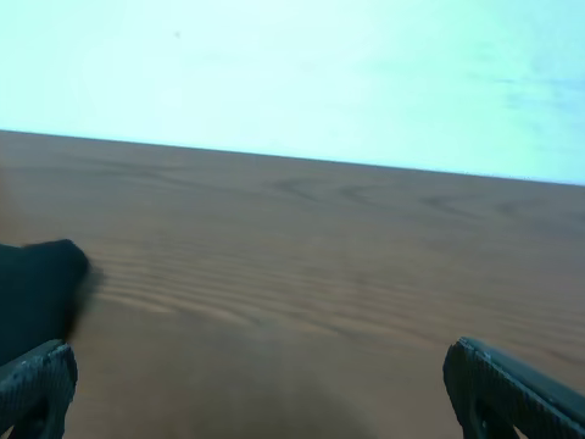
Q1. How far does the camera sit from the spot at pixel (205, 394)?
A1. 10.6 inches.

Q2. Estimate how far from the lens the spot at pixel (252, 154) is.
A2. 24.2 inches.

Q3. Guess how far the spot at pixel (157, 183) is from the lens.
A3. 20.3 inches.

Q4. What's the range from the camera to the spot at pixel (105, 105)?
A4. 23.1 inches.

